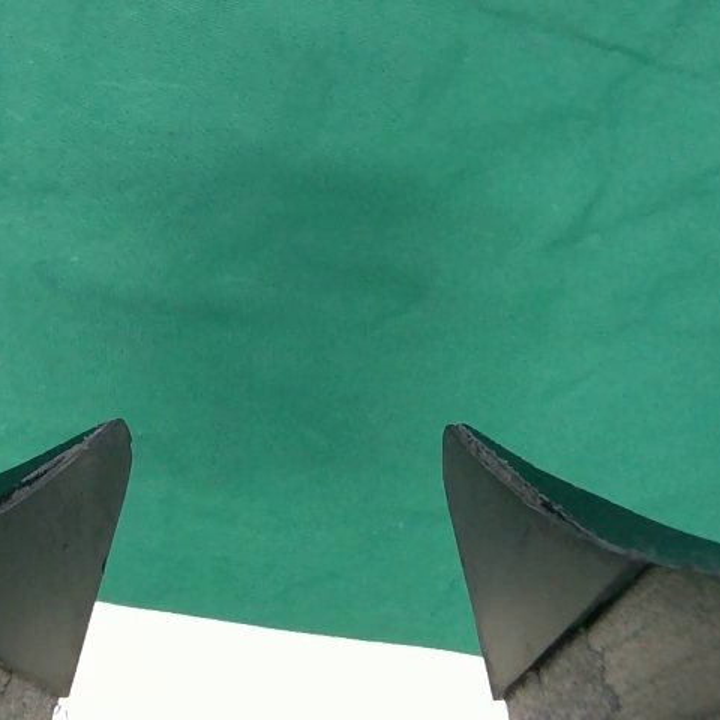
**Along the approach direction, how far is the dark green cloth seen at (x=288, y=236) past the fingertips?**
About 111 mm along the axis.

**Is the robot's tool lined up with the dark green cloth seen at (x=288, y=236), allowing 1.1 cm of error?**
no

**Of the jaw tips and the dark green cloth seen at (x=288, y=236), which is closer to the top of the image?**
The dark green cloth seen at (x=288, y=236) is nearer the top of the image than the jaw tips.

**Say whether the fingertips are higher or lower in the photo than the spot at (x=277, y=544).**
The fingertips are higher in the photo.

